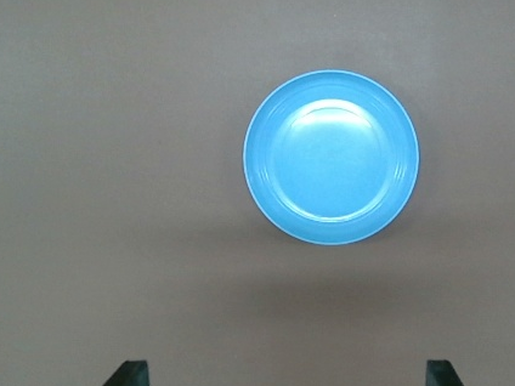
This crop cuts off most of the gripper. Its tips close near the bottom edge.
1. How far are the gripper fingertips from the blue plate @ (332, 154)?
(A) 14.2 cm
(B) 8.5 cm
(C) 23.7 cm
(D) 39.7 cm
D
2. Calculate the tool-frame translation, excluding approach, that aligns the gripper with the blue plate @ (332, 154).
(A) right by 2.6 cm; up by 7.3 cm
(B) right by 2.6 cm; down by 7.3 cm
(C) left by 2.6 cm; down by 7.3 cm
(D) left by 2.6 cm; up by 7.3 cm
A
